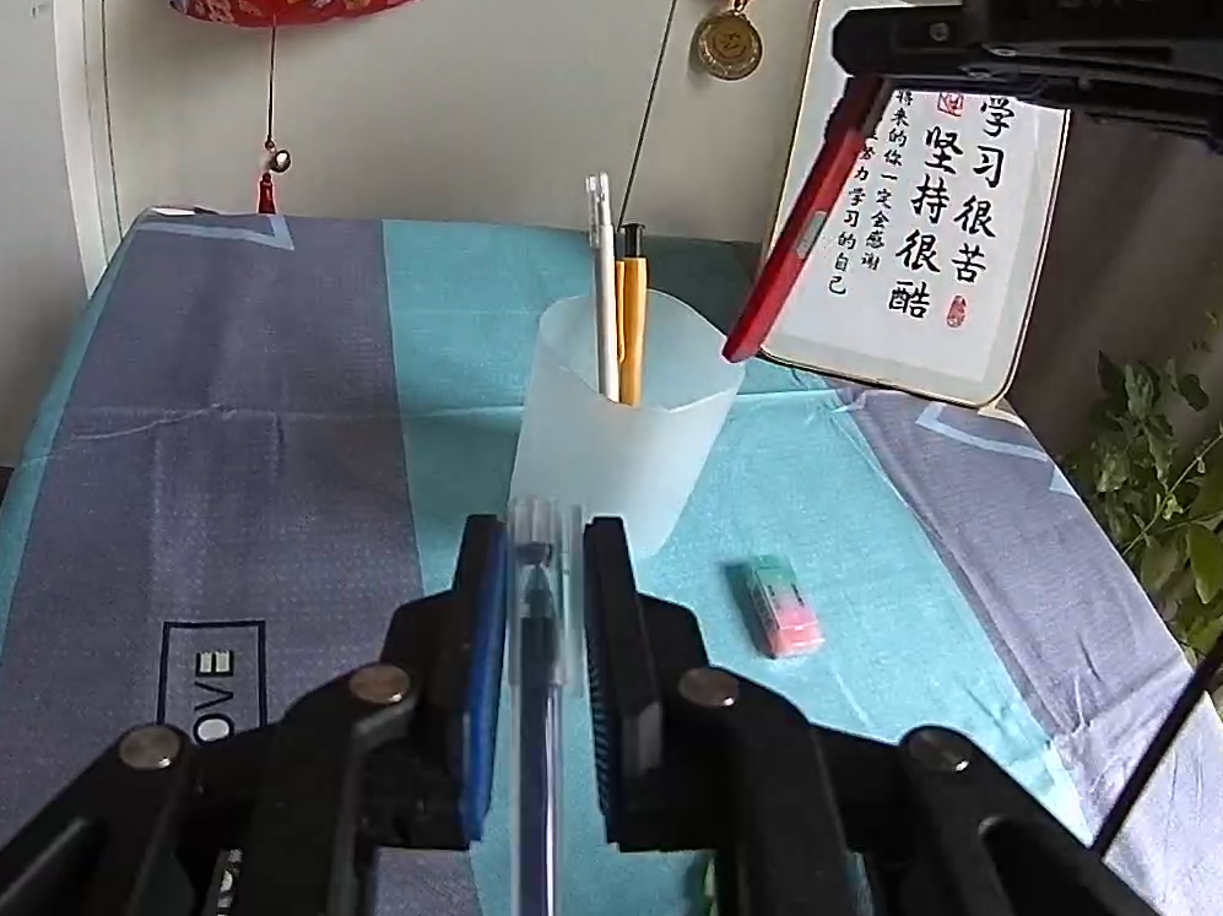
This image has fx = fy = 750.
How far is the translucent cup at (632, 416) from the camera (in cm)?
27.2
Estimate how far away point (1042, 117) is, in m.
0.405
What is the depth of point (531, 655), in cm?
11.4
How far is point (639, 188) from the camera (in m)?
0.753
